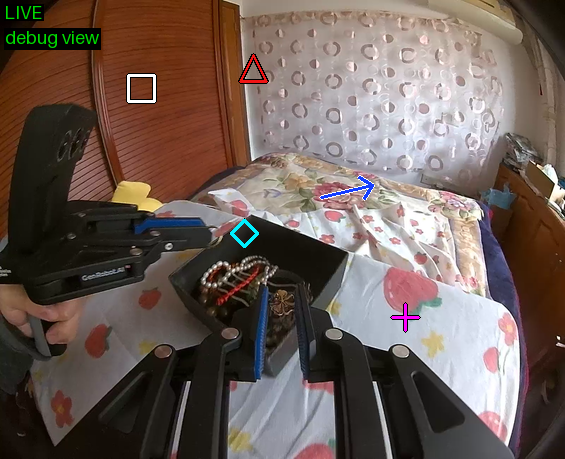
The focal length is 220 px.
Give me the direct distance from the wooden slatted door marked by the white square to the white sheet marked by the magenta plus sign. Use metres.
1.080
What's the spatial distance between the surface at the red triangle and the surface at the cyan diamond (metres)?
2.179
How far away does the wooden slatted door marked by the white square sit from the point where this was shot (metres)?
0.594
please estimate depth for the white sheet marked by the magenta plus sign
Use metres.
0.198
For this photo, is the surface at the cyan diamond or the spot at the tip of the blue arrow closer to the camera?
surface at the cyan diamond
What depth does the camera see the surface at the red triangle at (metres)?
1.651
